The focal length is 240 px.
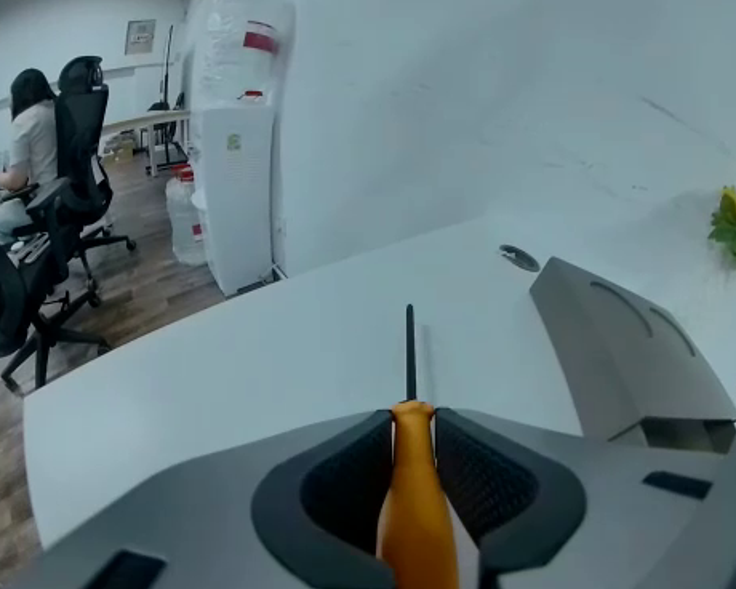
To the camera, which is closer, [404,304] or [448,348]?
[448,348]

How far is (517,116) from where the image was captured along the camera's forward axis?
0.964ft

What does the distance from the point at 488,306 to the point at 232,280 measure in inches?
48.73

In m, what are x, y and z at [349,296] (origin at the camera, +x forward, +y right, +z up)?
(0.183, -0.014, -0.002)

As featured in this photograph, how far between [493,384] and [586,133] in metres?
0.396

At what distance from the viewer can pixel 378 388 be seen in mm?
130

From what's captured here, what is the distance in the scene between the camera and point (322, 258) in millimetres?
883

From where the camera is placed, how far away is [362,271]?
0.209m

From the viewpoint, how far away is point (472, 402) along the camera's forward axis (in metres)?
0.128

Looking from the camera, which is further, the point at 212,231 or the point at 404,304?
the point at 212,231

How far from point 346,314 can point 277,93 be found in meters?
1.035

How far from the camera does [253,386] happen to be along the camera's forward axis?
12.1 centimetres

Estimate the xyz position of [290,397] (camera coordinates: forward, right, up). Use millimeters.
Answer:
(120, -41, -53)

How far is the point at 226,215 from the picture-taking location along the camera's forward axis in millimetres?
946

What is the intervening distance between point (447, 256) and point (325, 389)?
192 millimetres

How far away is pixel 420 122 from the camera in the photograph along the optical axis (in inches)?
16.90

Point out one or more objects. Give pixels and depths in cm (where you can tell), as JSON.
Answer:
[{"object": "small round disc", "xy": [519, 256], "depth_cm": 29.2}, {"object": "white table", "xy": [221, 386], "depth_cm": 11.8}, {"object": "seated person", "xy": [23, 160]}, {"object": "water dispenser", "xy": [239, 130]}, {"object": "screwdriver", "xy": [420, 530]}]

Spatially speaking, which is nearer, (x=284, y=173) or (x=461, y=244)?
(x=461, y=244)
